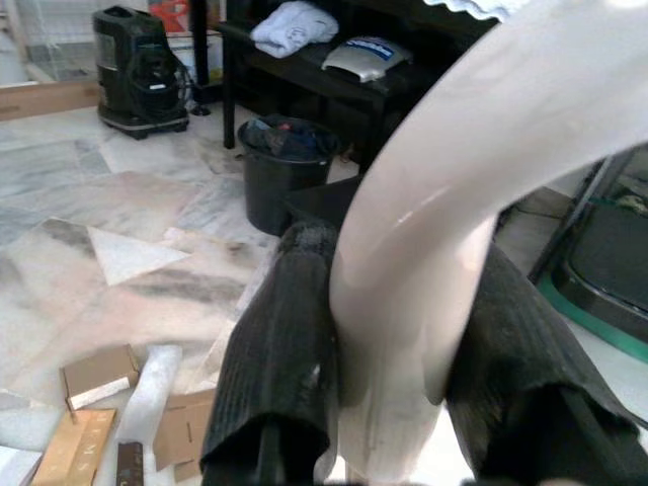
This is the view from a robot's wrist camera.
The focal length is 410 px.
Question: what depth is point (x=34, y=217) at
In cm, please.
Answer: 110.2cm.

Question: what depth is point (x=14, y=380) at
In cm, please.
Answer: 76.1cm.

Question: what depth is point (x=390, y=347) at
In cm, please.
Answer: 6.2cm.

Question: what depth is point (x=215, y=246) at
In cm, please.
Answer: 111.4cm.

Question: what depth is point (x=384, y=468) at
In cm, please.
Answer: 8.6cm.

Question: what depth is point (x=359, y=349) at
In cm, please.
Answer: 6.4cm.

